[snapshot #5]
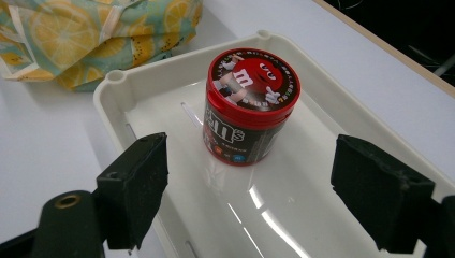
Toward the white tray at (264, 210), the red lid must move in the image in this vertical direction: down.
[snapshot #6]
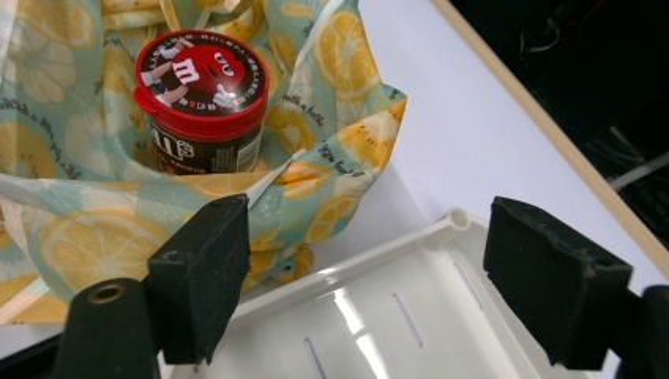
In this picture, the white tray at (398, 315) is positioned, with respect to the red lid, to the right.
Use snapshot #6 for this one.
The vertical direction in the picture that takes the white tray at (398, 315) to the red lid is up.
